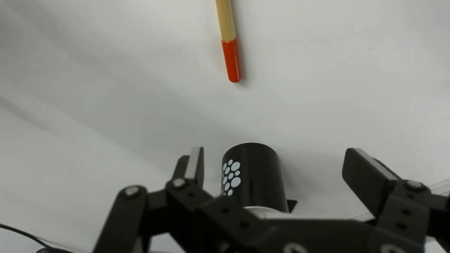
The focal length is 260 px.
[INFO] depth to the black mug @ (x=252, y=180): 30.3 cm
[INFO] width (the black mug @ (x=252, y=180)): 7.6 cm
